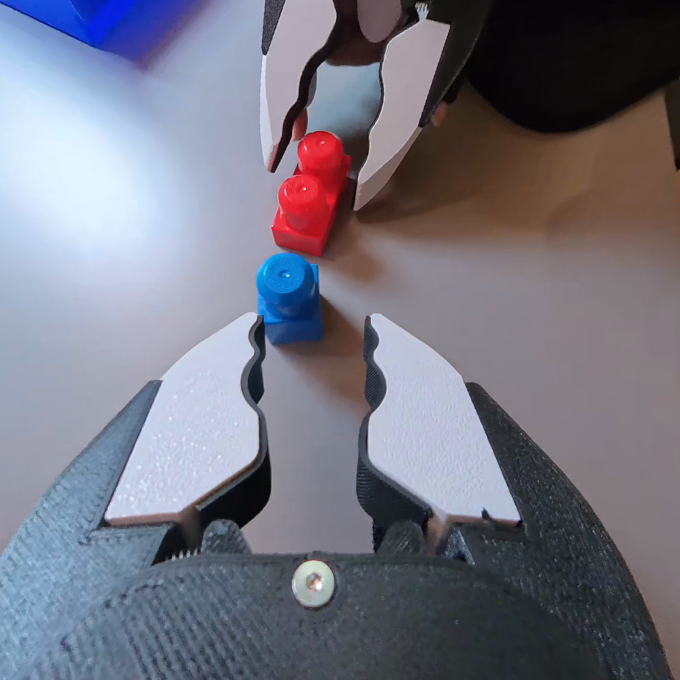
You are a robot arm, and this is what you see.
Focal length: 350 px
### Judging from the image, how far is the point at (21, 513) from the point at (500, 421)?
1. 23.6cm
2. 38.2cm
1

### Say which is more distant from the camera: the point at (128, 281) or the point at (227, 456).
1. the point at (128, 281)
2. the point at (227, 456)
1

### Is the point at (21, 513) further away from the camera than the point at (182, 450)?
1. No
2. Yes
2

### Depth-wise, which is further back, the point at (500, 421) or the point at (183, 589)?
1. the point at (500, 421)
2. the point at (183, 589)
1

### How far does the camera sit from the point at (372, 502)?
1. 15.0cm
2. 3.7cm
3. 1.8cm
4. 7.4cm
4

